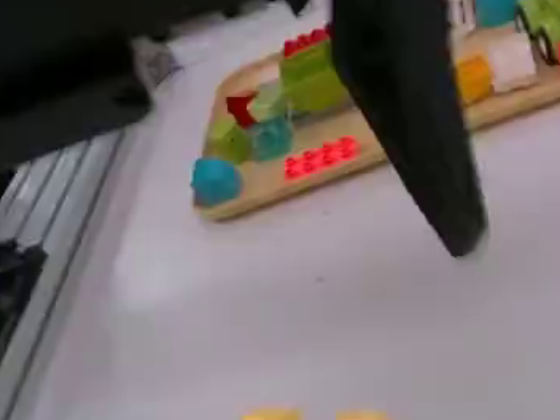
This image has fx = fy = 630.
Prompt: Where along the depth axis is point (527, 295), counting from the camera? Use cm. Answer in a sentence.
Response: The camera's distance to point (527, 295) comes out to 33.7 cm.

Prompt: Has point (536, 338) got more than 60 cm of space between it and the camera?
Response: No.

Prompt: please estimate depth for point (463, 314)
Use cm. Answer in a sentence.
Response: The distance from the camera to point (463, 314) is 34.7 cm.

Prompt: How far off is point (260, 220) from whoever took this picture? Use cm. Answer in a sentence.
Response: Point (260, 220) lies at roughly 50.5 cm from the camera.

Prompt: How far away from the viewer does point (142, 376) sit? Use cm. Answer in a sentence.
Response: Seen from the camera, point (142, 376) lies at a depth of 43.0 cm.

